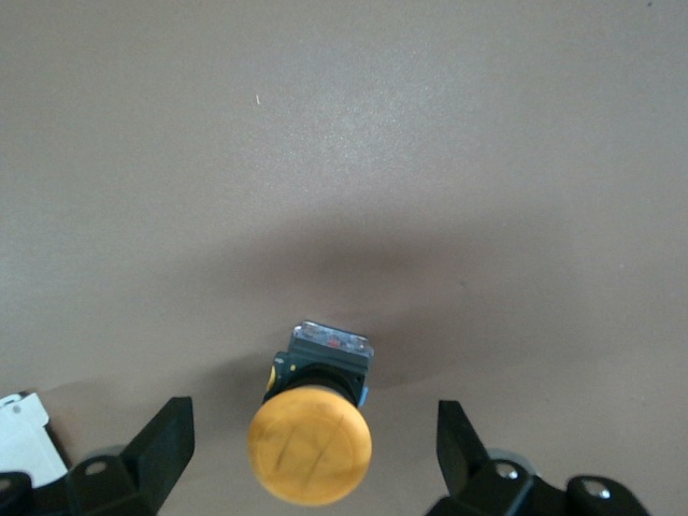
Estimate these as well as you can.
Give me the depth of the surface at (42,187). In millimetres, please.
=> 194 millimetres.
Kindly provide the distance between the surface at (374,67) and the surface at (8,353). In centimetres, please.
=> 22.6 centimetres.
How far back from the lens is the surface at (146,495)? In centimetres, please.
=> 11.5 centimetres.
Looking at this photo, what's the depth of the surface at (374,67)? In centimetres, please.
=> 18.2 centimetres.
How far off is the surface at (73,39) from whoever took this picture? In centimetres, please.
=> 18.4 centimetres.
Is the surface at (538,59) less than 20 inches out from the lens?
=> Yes.
